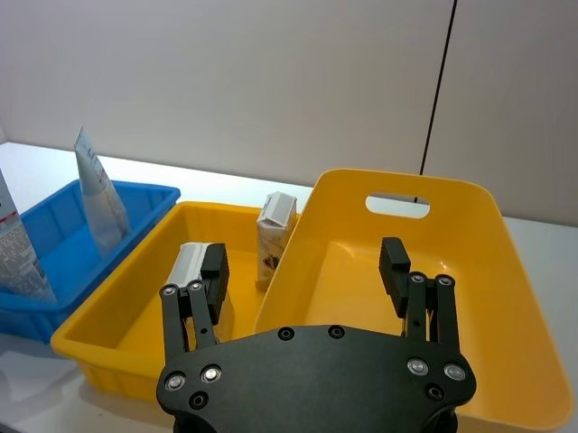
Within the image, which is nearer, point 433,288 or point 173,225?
point 433,288

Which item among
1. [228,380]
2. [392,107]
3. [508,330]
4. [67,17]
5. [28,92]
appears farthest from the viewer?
[28,92]

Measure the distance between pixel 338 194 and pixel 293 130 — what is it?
18.1 cm

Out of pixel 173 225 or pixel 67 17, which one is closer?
pixel 173 225

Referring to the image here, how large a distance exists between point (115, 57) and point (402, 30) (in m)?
0.488

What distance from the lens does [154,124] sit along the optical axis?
68.1 centimetres

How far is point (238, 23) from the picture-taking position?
528mm

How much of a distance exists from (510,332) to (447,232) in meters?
0.168

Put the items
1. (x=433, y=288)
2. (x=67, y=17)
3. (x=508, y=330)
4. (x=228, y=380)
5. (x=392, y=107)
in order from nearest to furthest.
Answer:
(x=228, y=380), (x=433, y=288), (x=508, y=330), (x=392, y=107), (x=67, y=17)

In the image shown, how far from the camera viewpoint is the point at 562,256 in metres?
0.492

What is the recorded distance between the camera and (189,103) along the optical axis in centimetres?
63.2

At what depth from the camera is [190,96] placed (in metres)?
0.623

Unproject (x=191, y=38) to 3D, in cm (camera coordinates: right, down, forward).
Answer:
(-15.8, -28.4, 56.5)

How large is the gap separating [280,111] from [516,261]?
0.406m

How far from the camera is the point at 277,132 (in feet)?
1.993

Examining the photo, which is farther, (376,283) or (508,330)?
(376,283)

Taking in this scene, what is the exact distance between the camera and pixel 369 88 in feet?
1.703

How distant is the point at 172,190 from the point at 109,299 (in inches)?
7.45

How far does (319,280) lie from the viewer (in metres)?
0.449

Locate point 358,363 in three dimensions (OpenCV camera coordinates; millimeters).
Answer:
(21, 46, 110)

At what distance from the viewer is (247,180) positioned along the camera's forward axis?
2.189 feet

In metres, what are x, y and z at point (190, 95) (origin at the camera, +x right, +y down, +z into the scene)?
(-0.177, -0.212, 0.622)

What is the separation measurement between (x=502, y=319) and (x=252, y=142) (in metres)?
0.467
